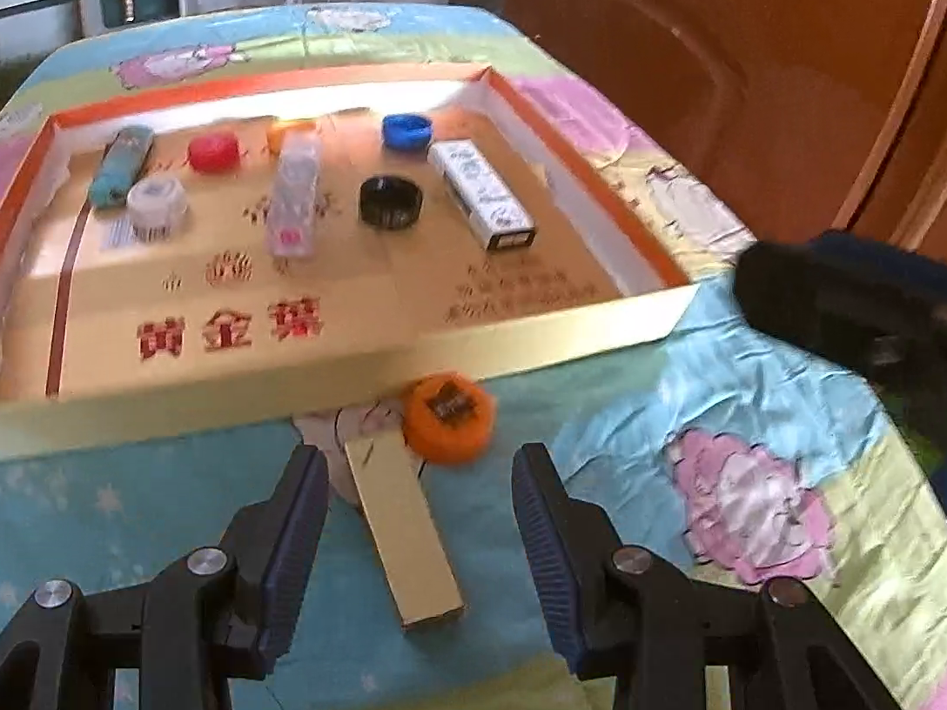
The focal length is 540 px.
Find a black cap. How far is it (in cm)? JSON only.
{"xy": [391, 202], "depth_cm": 24.4}
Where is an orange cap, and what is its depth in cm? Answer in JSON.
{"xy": [447, 415], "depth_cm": 17.5}
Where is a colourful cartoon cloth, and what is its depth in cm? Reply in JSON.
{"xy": [735, 496], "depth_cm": 17.3}
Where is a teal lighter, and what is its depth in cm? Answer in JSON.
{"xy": [121, 165], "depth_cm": 25.1}
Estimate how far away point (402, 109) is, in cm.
34.1
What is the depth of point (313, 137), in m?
0.261
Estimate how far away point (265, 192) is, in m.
0.257
